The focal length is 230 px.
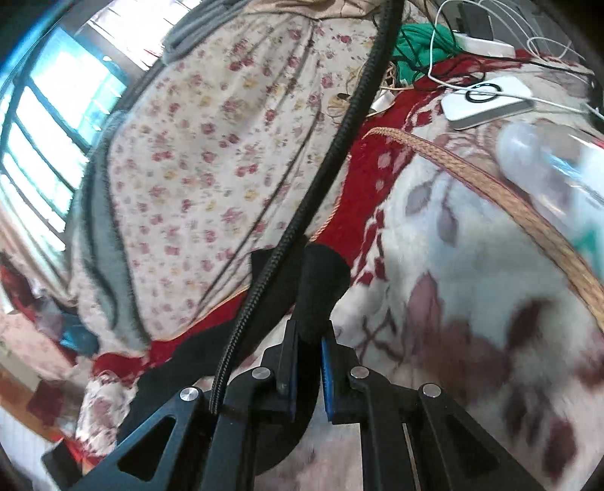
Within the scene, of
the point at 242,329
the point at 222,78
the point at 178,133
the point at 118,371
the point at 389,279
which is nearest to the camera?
the point at 242,329

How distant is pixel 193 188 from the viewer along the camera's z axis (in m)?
0.44

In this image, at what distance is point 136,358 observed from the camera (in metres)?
0.65

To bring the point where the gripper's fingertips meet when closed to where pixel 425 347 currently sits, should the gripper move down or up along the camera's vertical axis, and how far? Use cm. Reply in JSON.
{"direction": "down", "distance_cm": 2.6}

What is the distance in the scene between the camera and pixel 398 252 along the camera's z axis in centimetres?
20.1

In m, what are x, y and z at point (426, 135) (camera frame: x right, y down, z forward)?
(0.125, -0.136, 0.185)

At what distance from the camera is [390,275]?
0.23 meters

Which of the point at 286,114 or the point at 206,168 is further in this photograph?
the point at 206,168

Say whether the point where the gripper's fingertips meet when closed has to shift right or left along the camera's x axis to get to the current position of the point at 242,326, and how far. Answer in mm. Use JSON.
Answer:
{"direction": "left", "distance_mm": 19}

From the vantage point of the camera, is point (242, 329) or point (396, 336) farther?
point (396, 336)

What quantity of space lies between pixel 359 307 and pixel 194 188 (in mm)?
412

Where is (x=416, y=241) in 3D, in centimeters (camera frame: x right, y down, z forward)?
(8.8, -2.1, 16.7)

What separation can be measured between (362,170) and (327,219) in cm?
12.4

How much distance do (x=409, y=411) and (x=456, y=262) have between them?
9.8 cm

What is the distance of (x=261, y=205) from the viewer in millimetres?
392

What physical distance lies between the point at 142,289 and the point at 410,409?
685 millimetres

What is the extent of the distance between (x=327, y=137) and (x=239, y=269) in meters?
0.29

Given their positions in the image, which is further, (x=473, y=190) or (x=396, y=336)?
(x=396, y=336)

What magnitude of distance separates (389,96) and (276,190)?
241 millimetres

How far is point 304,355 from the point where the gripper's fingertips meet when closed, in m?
0.03

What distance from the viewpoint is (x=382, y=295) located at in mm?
243

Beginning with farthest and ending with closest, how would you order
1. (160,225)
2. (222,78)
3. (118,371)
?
(118,371) > (160,225) > (222,78)

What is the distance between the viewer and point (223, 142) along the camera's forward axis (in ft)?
1.30

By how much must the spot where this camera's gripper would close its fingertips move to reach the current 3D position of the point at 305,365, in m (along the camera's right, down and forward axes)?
(0.000, 0.010, -0.026)

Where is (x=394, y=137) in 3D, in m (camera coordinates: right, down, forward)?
(0.094, -0.136, 0.201)

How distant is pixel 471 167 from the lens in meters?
0.11

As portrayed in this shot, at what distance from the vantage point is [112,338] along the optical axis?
682 millimetres
